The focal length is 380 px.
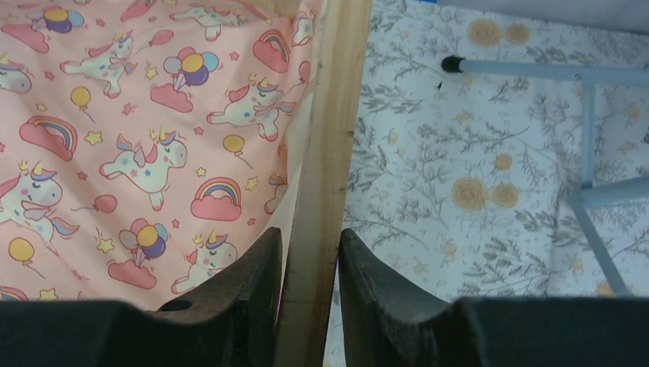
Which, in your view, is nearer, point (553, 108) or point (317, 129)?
point (317, 129)

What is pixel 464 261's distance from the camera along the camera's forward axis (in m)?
0.417

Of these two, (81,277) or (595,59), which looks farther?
(595,59)

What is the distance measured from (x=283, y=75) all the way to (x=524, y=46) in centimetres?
35.6

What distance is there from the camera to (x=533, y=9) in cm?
46.6

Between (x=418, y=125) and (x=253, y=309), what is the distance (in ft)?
1.328

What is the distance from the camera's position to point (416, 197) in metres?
0.430

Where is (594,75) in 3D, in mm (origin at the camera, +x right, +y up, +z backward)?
(221, 89, -316)

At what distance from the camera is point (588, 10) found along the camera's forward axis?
0.459 metres

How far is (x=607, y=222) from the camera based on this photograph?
0.426 meters

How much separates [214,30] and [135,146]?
0.319ft

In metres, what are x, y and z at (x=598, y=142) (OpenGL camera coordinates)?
(0.316, 0.047, -0.443)

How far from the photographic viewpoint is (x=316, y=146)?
0.130 metres

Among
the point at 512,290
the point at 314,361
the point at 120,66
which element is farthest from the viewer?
the point at 512,290

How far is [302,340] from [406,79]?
0.394 metres

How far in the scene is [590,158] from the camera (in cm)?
40.1

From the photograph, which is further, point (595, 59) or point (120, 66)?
point (595, 59)

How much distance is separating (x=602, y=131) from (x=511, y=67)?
0.159 meters

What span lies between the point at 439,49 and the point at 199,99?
0.330 metres

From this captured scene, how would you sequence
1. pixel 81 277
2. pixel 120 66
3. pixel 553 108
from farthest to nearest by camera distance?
pixel 553 108 → pixel 120 66 → pixel 81 277

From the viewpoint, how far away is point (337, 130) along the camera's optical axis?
132 mm

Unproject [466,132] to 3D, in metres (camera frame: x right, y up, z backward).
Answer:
(0.164, 0.059, -0.445)

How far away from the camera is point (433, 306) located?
0.240 feet
